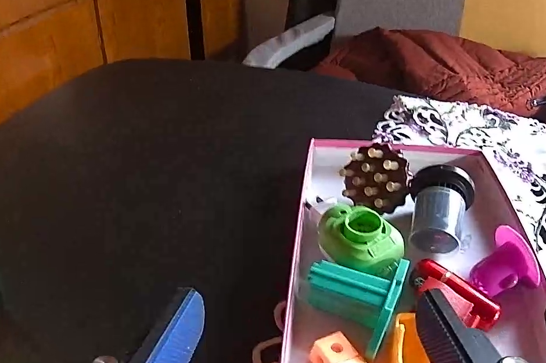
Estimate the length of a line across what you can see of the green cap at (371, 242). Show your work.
Physical size ≈ 6.7 cm
Endpoints: (319, 223), (404, 254)
Size in pixels = √((404 − 319)² + (254 − 223)²) = 90 px
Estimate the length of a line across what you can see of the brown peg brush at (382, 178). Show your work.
Physical size ≈ 6.0 cm
Endpoints: (344, 166), (407, 186)
Size in pixels = √((407 − 344)² + (186 − 166)²) = 66 px
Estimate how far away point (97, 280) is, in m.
0.260
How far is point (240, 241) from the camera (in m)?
0.300
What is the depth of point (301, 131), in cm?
44.0
